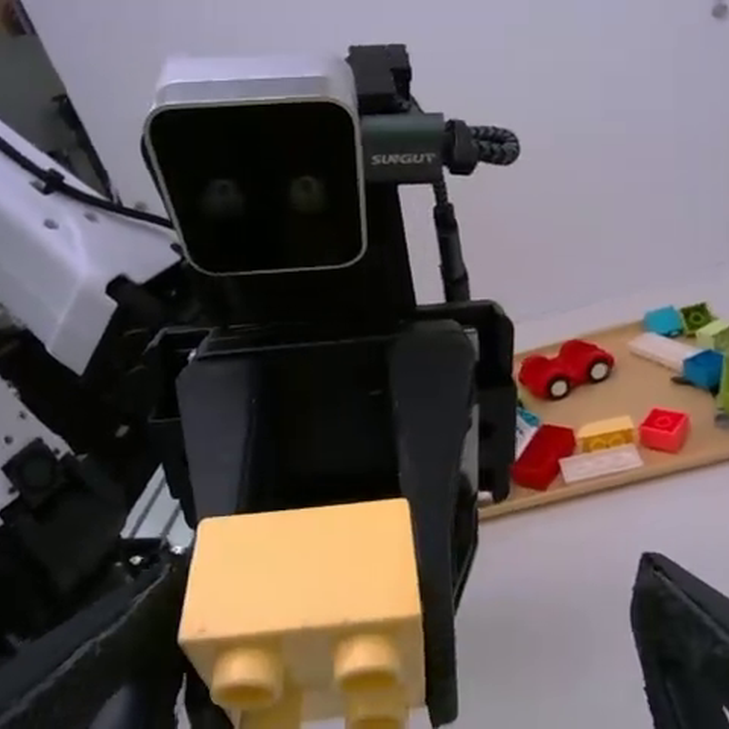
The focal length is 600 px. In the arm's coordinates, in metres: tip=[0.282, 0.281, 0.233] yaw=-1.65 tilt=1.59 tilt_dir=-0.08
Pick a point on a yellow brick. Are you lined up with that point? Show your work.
Yellow brick: at (302, 570)
Spot straight below the gripper: (413, 589)
Gap right in the image: about -0.011 m
Gap up in the image: about -0.008 m (as if seen from straight overhead; perspective puts the point's pixel above the landing spot)
Image right, in the arm's axes = (cos(yaw), sin(yaw)) = (cos(-1.65), sin(-1.65)) = (-0.079, -0.997)
Image up, in the arm's axes = (-sin(yaw), cos(yaw)) = (0.997, -0.079)
Move = gap right * image right + gap up * image up = -0.011 * (-0.079, -0.997) + (-0.008) * (0.997, -0.079) = (-0.007, 0.012) m
New position = tip + move = (0.282, 0.281) + (-0.007, 0.012) = (0.275, 0.293) m
Length of the move = sqrt((-0.007)^2 + 0.012^2) = 0.014 m
Lined up (within 0.02 m)? 0.014 < 0.02, so yes
